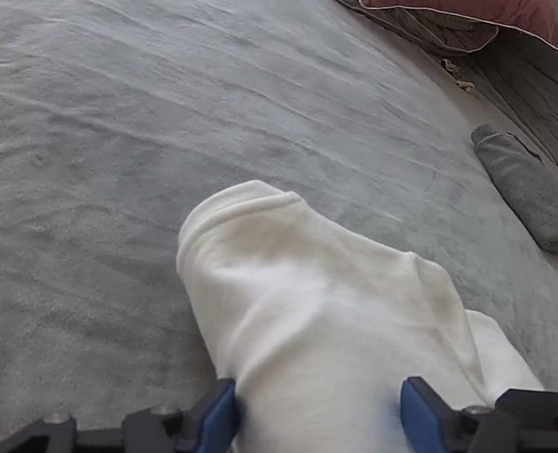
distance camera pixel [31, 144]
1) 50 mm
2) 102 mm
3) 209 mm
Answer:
3) 209 mm
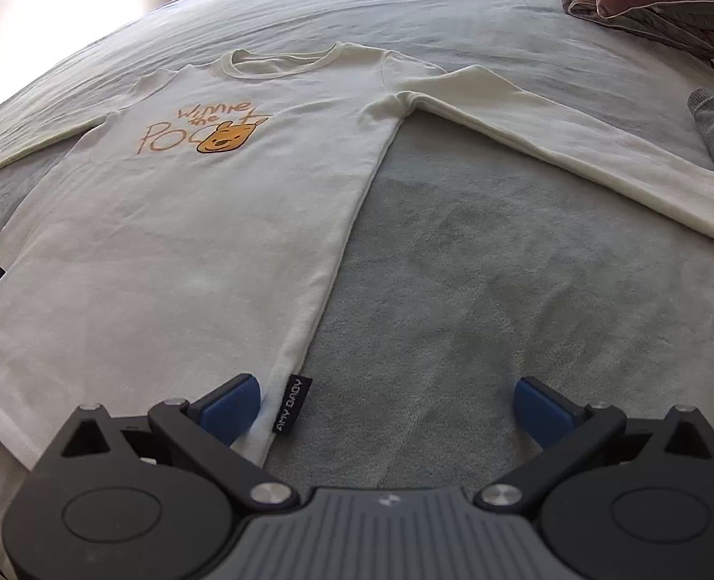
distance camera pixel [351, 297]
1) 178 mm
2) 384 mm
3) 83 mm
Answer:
1) 178 mm
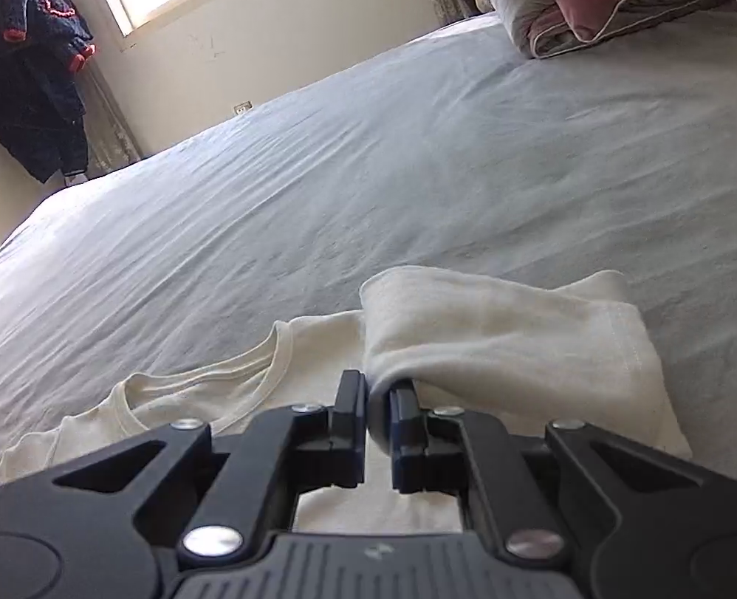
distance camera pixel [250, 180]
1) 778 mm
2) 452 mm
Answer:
1) 778 mm
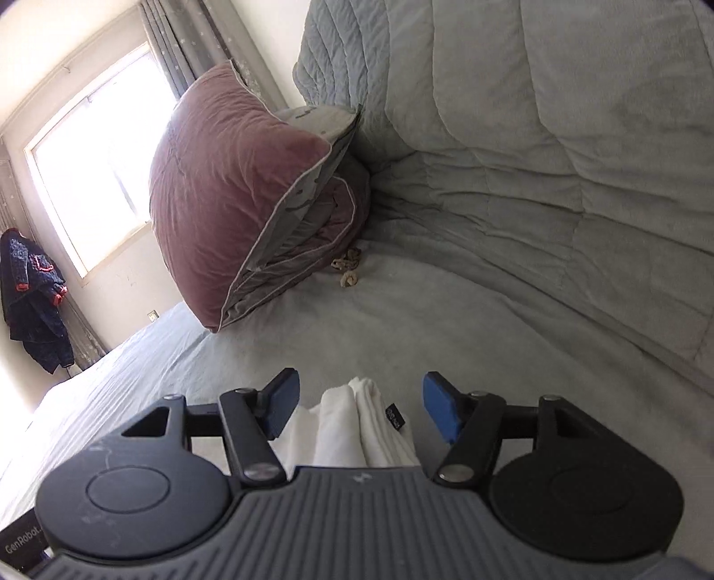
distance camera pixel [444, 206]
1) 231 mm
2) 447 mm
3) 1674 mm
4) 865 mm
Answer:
2) 447 mm
